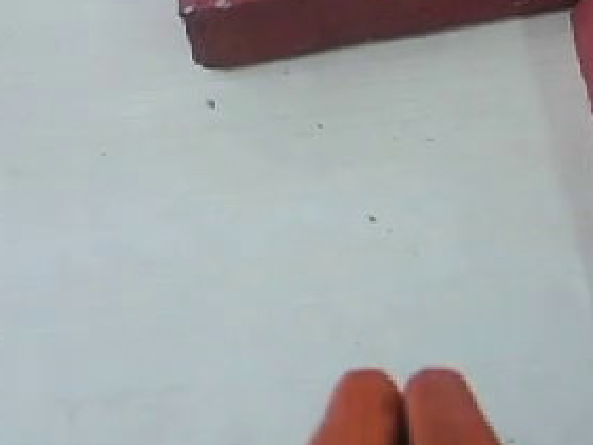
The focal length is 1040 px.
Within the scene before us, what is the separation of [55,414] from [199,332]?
0.153ft

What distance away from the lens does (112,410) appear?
31.5 cm

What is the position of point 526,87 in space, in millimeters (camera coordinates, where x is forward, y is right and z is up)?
(337, 76, 45)

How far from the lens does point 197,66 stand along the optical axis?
0.332 meters

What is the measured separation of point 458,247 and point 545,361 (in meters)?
0.045

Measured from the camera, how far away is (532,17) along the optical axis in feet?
1.120

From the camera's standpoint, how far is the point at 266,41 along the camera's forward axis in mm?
314

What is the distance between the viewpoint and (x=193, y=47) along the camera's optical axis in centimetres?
31.1

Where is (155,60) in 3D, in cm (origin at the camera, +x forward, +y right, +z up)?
(33.2, -4.4, 5.1)

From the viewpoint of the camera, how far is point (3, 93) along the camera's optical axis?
327mm

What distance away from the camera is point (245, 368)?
319 millimetres

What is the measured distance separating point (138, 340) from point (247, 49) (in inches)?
3.68

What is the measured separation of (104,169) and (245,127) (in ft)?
0.148

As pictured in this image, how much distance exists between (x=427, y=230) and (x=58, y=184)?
0.376 feet

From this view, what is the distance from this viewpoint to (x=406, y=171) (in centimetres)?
33.1

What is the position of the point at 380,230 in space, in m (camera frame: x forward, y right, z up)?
(0.327, 0.027, -0.003)

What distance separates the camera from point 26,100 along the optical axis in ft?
1.074

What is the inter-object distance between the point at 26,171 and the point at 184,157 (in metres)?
0.047
